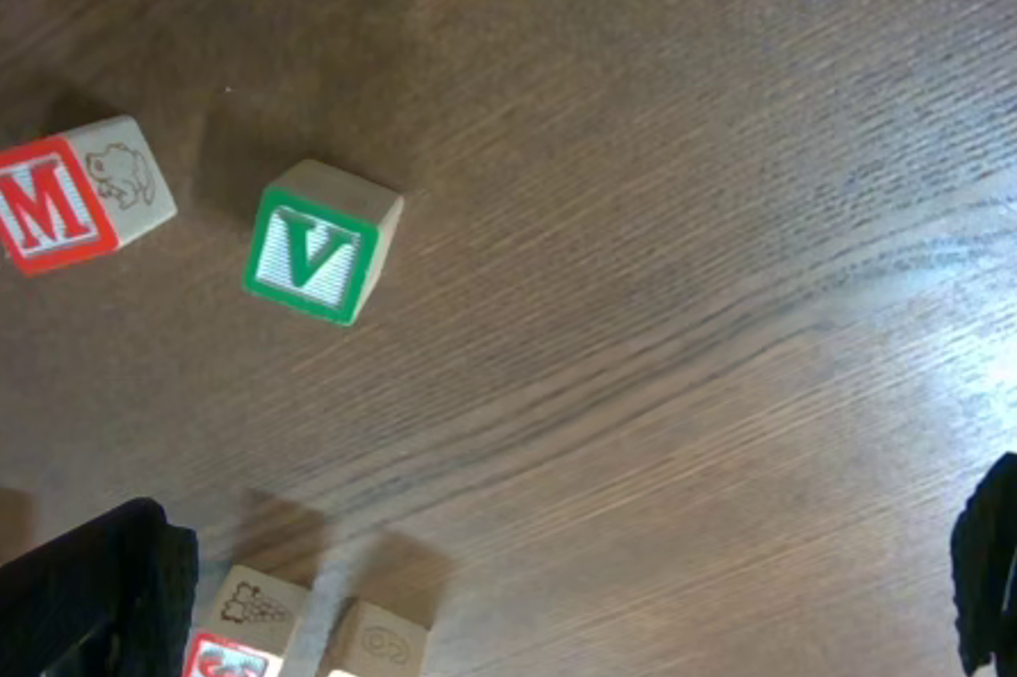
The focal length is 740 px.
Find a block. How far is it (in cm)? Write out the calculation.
Pixel: (74, 197)
Edge pixels: (53, 138), (90, 258)
Size in pixels = √((90 − 53)² + (258 − 138)²) = 126 px
Physical size ≈ 3.0 cm
Depth = focal length × physical size / size in pixels = 740 × 3.0 / 126 = 17.6 cm
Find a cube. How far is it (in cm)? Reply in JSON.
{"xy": [377, 643], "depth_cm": 25.7}
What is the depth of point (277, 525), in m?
0.26
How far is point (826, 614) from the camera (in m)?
0.26
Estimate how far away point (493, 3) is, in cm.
18.9
